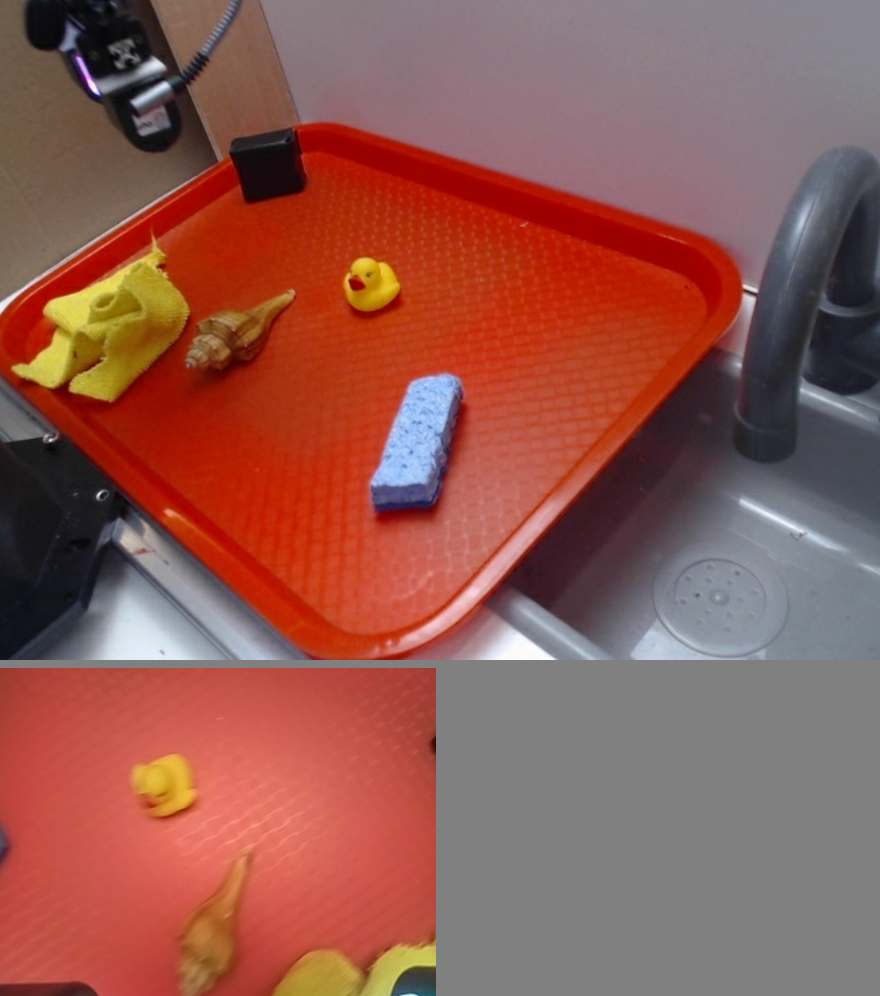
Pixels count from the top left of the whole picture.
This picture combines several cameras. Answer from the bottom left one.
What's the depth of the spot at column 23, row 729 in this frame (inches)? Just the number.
8.9

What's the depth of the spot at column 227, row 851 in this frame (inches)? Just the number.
8.3

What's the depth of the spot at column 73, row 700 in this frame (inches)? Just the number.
9.0

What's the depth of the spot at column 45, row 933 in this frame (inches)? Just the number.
8.3

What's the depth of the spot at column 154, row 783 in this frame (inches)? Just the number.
7.6

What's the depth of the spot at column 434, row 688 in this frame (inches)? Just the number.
8.7

